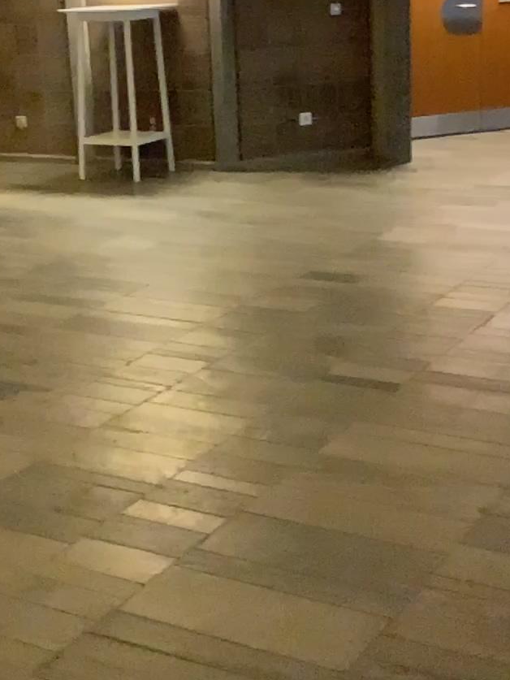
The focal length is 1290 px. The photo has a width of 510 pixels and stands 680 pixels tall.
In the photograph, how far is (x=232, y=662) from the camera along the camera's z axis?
9.35ft

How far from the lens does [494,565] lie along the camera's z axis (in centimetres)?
326

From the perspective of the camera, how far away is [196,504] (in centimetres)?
365

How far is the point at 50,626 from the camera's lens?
3.01m

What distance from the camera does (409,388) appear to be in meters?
4.50

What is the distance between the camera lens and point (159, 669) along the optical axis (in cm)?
283

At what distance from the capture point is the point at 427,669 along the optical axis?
2807mm

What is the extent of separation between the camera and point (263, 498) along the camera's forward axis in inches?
145
